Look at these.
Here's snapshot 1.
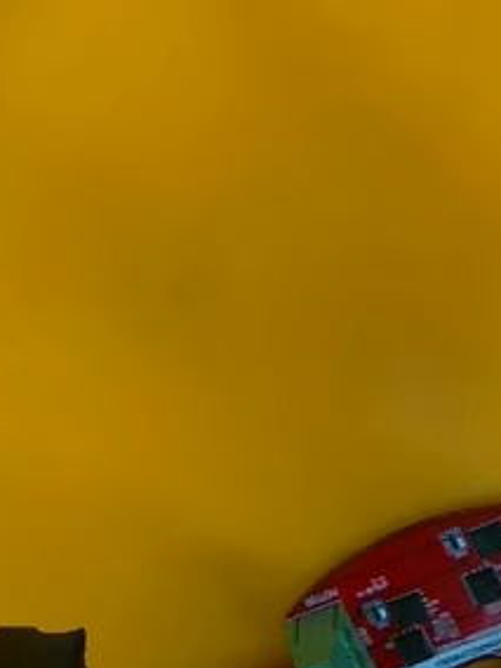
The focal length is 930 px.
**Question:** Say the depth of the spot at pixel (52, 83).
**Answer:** 12.8 centimetres

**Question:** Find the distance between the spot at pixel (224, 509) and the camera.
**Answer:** 16.0 centimetres

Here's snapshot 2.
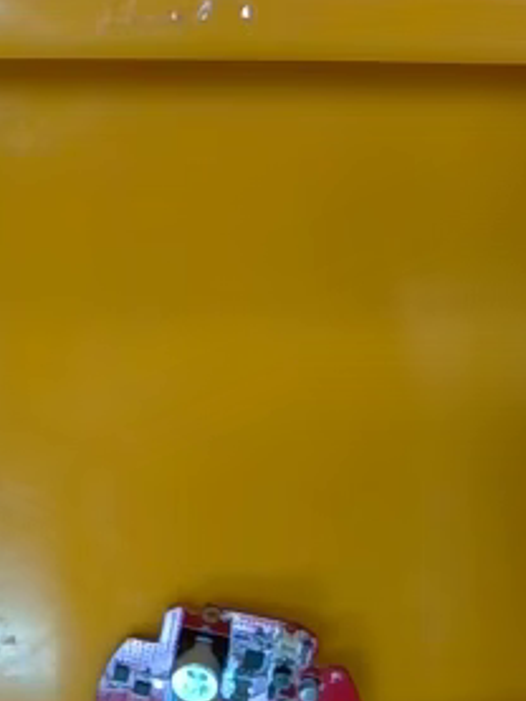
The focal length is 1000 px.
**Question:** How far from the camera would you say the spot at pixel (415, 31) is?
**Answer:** 21.5 centimetres

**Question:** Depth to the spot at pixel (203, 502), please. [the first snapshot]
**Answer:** 16.0 centimetres

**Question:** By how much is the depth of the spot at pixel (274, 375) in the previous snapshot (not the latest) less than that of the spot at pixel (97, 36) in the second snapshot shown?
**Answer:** 6.0 centimetres

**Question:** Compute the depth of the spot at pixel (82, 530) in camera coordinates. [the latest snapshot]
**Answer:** 32.2 centimetres

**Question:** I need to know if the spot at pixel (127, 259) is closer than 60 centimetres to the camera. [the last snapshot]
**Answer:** Yes

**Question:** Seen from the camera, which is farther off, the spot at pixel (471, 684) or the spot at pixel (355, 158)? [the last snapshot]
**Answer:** The spot at pixel (471, 684)

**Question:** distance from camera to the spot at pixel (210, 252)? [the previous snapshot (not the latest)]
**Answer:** 13.9 centimetres

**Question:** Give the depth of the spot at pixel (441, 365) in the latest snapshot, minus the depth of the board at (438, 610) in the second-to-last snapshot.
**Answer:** 15.2 centimetres

